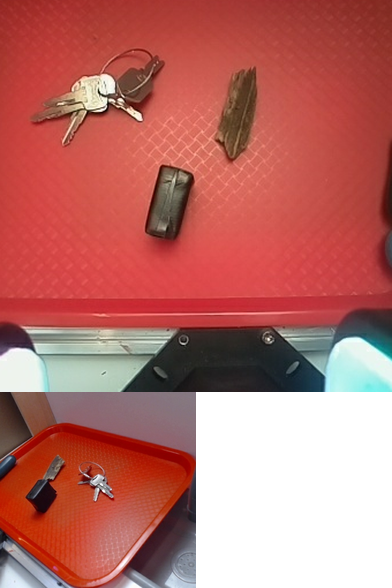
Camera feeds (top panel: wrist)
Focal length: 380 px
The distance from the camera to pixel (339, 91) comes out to 32 cm.
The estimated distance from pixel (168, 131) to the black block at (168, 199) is 7 cm.
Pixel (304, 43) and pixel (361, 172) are 12 cm apart.
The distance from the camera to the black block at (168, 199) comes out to 27 cm.
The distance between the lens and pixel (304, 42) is 32 cm.
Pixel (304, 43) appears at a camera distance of 32 cm.
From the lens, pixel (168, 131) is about 31 cm away.
